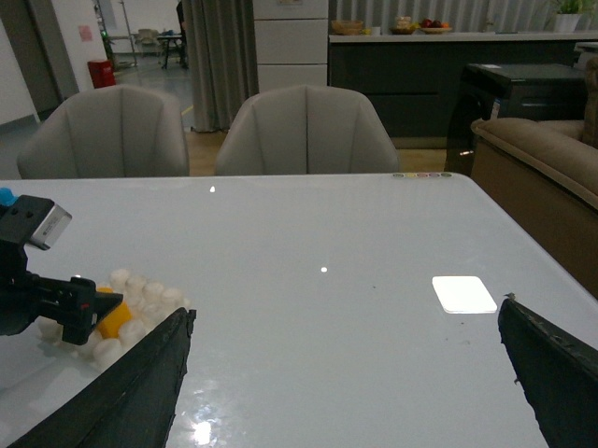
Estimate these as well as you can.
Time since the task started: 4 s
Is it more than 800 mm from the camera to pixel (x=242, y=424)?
No

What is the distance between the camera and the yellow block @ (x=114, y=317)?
415 mm

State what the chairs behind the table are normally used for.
They are normally used for sitting on.

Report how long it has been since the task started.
4 seconds

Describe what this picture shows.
A robot gripper at the left edge is by an orange object among lumpy white items on a glossy white table, with grey chairs, a brown couch and a kitchen-like area behind.

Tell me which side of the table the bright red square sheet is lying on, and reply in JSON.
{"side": "right", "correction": "The square sheet on the table is white, not red."}

